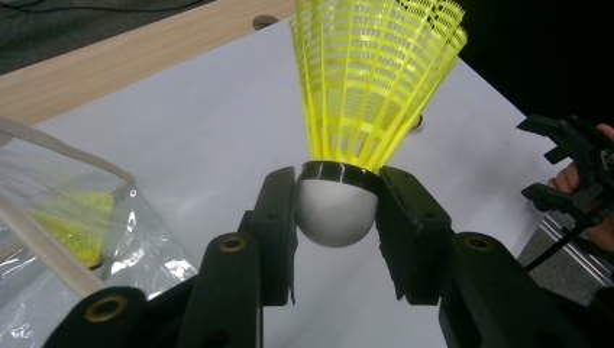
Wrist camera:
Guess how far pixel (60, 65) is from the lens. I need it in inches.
15.9 inches.

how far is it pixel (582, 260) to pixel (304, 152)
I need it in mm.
1534 millimeters.

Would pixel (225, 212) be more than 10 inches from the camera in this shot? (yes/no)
Yes.

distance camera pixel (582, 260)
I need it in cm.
132.4 centimeters.

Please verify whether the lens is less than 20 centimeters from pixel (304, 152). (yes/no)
No.

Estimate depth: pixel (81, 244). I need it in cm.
27.3 centimeters.

